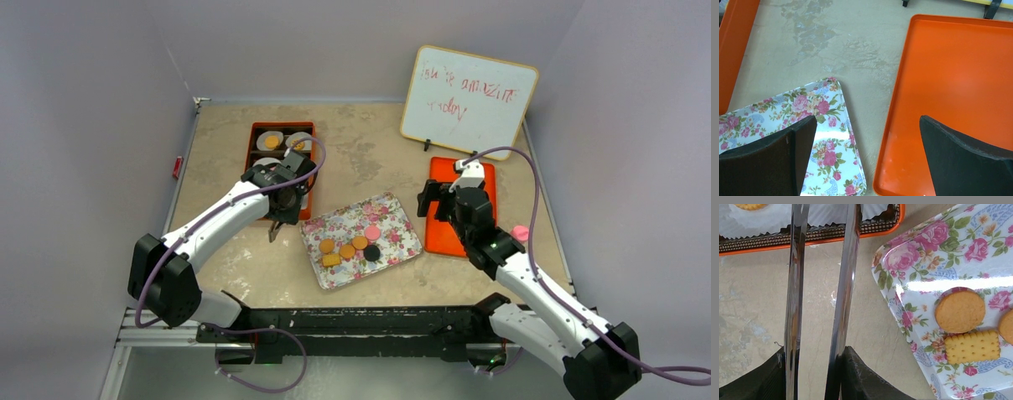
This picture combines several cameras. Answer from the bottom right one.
Query: Which way must you shift to be aligned with the orange box at column 776, row 239: left or right?
Result: In the photo, the orange box at column 776, row 239 is found to the left of the gripper.
Query: Given the gripper's current pointing direction, how far ahead of the fingertips is the orange box at column 776, row 239? No need to be exact.
Result: Measured along the approach axis, the fingertips are short of the orange box at column 776, row 239 by 3 in.
